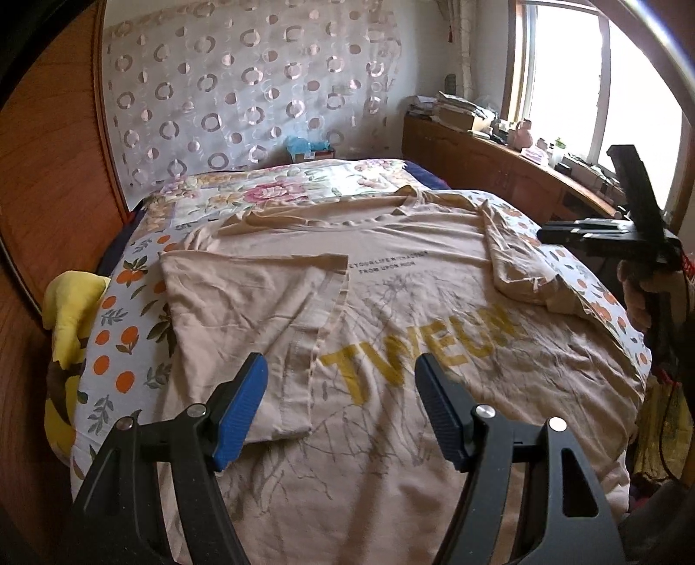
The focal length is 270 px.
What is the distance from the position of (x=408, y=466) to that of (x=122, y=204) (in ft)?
4.274

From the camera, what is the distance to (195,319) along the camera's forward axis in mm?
199

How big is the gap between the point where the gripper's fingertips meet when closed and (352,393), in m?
0.048

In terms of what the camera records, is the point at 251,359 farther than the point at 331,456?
No

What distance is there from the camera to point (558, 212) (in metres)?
0.985

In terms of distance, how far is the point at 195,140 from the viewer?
4.765 ft

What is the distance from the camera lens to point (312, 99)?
1.573 metres

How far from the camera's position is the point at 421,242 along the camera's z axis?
30.5 centimetres

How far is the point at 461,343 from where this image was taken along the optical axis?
0.197m

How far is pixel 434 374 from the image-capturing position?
0.094 meters

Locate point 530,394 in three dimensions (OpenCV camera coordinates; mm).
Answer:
(146, 79, 158)

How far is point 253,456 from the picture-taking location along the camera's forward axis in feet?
0.431

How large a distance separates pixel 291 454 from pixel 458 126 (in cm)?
195.5

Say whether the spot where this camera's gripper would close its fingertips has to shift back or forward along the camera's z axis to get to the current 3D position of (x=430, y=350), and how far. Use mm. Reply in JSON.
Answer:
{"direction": "forward", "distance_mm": 62}

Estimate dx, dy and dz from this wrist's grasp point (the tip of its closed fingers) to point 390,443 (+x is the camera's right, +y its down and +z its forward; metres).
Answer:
(0.030, 0.055, 0.010)

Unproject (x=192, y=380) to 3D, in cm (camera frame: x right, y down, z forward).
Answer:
(-10.1, 6.0, 15.6)

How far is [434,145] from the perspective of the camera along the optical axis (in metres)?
1.680

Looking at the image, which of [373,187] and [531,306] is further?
[373,187]

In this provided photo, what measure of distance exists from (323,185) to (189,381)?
1061mm

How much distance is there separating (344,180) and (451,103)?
108.4 cm

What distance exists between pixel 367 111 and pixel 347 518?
2.236 metres

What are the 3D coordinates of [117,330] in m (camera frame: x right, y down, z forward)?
(-0.211, 0.036, 0.188)

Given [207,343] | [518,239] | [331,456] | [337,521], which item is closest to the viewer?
[337,521]

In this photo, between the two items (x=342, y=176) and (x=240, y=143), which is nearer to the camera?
(x=342, y=176)

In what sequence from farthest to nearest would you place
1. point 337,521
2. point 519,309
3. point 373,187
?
point 373,187
point 519,309
point 337,521

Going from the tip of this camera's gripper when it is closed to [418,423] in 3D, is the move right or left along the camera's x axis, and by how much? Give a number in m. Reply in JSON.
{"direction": "right", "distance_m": 0.049}

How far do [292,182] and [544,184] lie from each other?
1.272 meters
